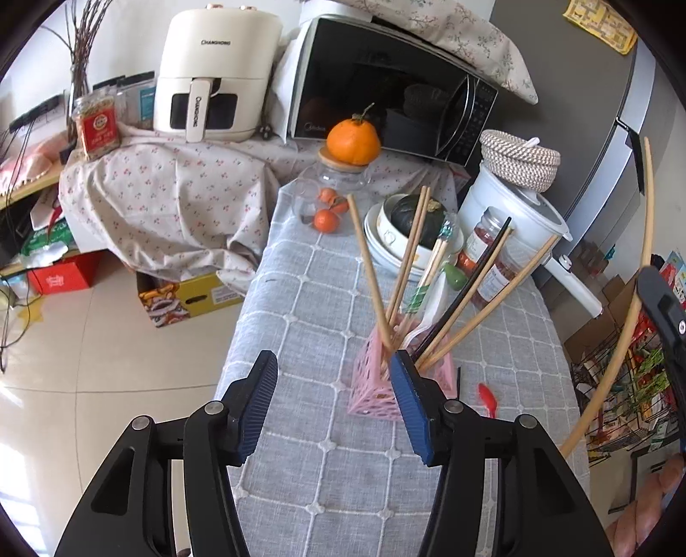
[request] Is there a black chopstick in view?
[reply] yes
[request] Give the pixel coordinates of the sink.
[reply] I can't find the sink in this picture.
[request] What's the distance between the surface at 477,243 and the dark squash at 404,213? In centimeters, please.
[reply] 14 centimeters
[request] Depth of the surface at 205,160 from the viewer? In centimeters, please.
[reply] 40 centimeters
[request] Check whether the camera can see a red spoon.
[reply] yes
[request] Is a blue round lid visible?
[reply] no
